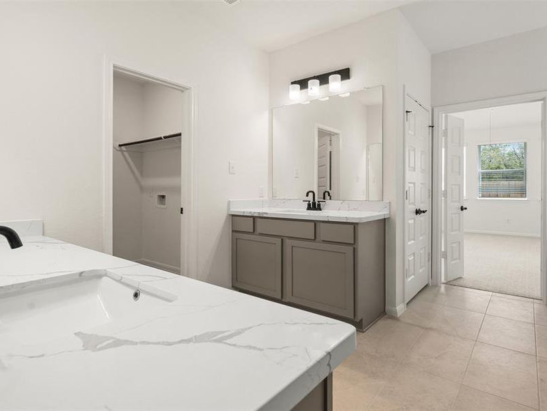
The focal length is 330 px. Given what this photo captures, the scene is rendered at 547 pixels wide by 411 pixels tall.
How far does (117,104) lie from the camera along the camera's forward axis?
4.05 metres

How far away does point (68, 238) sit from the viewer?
2012 millimetres

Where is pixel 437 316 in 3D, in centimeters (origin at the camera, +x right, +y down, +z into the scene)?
(134, 91, 272)

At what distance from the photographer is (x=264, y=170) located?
3.52m

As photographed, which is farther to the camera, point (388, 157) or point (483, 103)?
point (483, 103)

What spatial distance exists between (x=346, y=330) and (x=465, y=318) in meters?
2.57

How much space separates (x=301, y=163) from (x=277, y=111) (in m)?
0.62

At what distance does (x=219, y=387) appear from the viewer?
440 millimetres

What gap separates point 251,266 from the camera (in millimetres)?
3043

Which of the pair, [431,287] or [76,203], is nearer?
[76,203]

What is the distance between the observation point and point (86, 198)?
6.87ft

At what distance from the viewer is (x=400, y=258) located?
279 cm

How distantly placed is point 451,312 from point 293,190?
1780mm

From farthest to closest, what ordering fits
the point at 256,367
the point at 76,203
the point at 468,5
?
the point at 468,5
the point at 76,203
the point at 256,367

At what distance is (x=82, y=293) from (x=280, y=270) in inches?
76.1

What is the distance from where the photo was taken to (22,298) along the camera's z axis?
928 mm

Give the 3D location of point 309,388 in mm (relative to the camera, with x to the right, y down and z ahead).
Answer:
(53, 273, 494)

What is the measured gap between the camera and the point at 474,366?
1.95 metres

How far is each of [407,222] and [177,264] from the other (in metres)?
2.57

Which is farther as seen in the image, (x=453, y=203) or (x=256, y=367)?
(x=453, y=203)

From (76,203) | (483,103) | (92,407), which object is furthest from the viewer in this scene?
(483,103)

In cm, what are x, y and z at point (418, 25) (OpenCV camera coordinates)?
(130, -162, 298)

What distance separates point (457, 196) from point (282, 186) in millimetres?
2029
